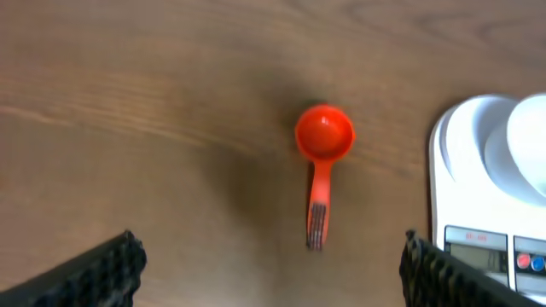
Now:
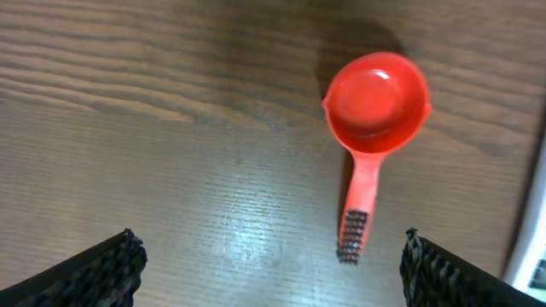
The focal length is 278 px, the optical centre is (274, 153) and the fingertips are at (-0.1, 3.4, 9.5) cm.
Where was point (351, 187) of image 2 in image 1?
[313, 185]
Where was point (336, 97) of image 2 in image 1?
[302, 127]
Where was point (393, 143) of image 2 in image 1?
[337, 155]
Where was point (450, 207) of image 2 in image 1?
[382, 208]
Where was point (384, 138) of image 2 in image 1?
[331, 153]
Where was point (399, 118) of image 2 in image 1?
[338, 143]
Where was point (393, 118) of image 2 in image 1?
[335, 143]
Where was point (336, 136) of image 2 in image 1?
[302, 149]
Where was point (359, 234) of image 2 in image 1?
[321, 224]
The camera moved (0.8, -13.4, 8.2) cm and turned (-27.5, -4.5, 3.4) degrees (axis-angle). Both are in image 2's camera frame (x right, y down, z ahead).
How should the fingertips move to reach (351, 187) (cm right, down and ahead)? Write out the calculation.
Match in image 1: (313, 185)
Lens distortion: small
Without the rotation = (313, 185) rotated by (27.5, 4.5, -3.4) degrees = (337, 43)
Shift in y = 43 - 187 = -144 px
Pixels from centre = 43 - 153 = -110 px
Depth = (focal length × move down - pixels from centre × move ahead) / shift = (278 × (-13.4) - (-110) × 8.2) / (-144) = (-3725.2 - (-902)) / (-144) = -2823.2 / (-144) = 19.6 cm
Right of the camera = (x - centre x) × depth / focal length = (351 - 274) × 19.6 / 278 = 5.4 cm
Down from the camera = (y - centre y) × depth / focal length = (187 - 153) × 19.6 / 278 = 2.4 cm
From the fingertips = (right, down, depth) - fingertips = (5.4, 2.4, 19.6) - (-0.1, 3.4, 9.5) = (5.5, -1.0, 10.1) cm
Would closing now pinch that exact spot? no
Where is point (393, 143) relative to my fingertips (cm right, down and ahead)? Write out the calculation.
Match in image 1: (337, 155)
Lens distortion: small
Without the rotation = (337, 155) rotated by (27.5, 4.5, -3.4) degrees = (366, 4)
Shift in y = 4 - 143 = -139 px
Pixels from centre = 4 - 153 = -149 px
Depth = (focal length × move down - pixels from centre × move ahead) / shift = (278 × (-13.4) - (-149) × 8.2) / (-139) = (-3725.2 - (-1221.8)) / (-139) = -2503.4 / (-139) = 18.0 cm
Right of the camera = (x - centre x) × depth / focal length = (393 - 274) × 18.0 / 278 = 7.7 cm
Down from the camera = (y - centre y) × depth / focal length = (143 - 153) × 18.0 / 278 = -0.6 cm
From the fingertips = (right, down, depth) - fingertips = (7.7, -0.6, 18.0) - (-0.1, 3.4, 9.5) = (7.8, -4.0, 8.5) cm
Would closing now pinch that exact spot? no
